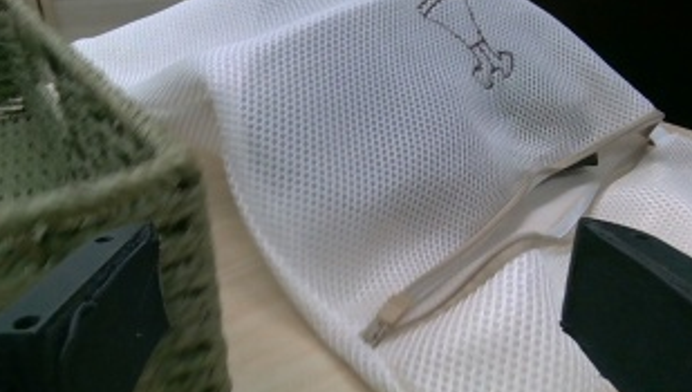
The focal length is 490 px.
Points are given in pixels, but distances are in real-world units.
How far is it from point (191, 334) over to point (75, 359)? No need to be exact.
7 centimetres
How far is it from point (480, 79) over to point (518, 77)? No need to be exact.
3 centimetres
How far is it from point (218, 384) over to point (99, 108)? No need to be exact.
10 centimetres
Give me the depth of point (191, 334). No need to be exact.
13 centimetres
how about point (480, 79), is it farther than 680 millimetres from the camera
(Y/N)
N
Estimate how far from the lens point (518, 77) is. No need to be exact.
33 centimetres
